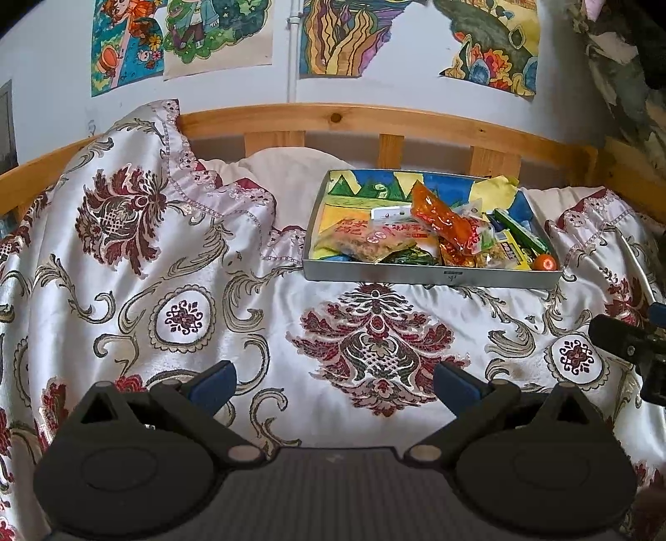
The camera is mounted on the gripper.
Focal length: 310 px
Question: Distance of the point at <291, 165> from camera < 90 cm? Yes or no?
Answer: Yes

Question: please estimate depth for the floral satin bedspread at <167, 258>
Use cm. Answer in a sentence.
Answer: The floral satin bedspread at <167, 258> appears at a camera distance of 34 cm.

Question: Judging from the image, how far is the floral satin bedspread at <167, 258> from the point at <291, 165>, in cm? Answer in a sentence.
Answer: The straight-line distance between the floral satin bedspread at <167, 258> and the point at <291, 165> is 29 cm.

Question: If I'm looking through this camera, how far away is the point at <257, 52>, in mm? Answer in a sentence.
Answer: In this image, the depth of the point at <257, 52> is roughly 485 mm.

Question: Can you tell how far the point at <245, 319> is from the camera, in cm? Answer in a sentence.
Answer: Along the camera's viewing axis, the point at <245, 319> is 32 cm out.

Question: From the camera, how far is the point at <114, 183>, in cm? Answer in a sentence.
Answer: From where the picture was taken, the point at <114, 183> is about 32 cm away.

